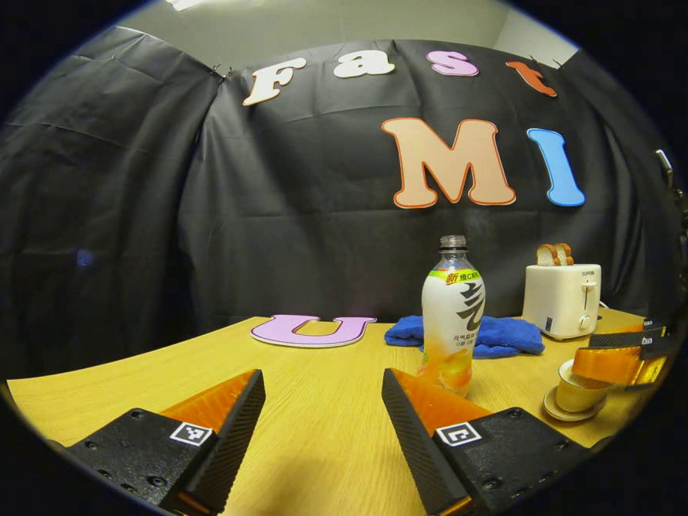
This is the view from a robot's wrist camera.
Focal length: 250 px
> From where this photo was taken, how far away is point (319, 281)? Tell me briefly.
Roughly 75.1 cm.
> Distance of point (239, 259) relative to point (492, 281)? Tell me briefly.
About 79.5 cm apart.
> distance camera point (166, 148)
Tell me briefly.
64.2 cm, roughly.
